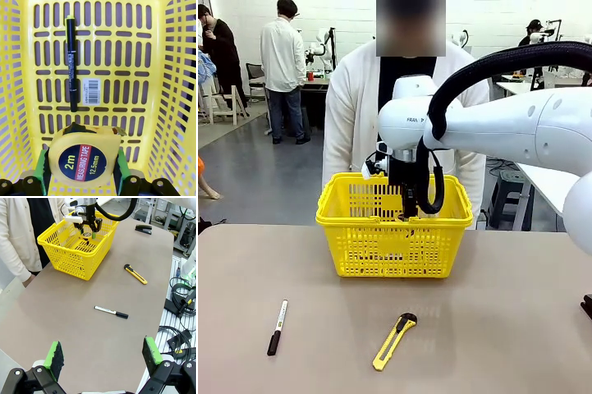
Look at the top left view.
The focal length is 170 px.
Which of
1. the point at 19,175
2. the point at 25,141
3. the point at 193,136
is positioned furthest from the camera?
the point at 25,141

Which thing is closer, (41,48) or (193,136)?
(193,136)

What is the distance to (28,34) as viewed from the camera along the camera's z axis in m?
0.216

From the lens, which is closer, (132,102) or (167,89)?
(167,89)

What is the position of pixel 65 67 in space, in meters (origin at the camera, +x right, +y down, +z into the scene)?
(-0.044, -0.042, 0.231)

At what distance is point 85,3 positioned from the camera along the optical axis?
0.687ft

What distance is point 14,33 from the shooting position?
0.618 ft

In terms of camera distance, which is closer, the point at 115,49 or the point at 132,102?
the point at 115,49

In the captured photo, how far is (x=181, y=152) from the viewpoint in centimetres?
17.6

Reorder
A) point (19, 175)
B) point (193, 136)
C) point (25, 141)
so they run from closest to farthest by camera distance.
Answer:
point (193, 136)
point (19, 175)
point (25, 141)

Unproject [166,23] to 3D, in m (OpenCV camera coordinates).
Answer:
(0.091, -0.098, 0.203)

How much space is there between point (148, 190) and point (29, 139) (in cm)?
21.1

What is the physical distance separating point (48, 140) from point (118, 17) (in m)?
0.213

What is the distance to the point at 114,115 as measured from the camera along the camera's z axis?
254mm

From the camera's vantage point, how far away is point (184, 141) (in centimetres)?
17.3

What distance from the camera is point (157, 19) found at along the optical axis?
0.701 ft

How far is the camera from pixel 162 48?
22.1 centimetres

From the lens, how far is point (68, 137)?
0.116m

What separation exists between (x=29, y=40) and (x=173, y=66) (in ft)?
0.630

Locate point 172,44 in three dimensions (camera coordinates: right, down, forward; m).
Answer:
(0.092, -0.065, 0.193)

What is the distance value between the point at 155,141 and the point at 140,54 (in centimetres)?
12.8

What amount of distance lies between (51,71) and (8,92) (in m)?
0.068

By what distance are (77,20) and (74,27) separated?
14mm
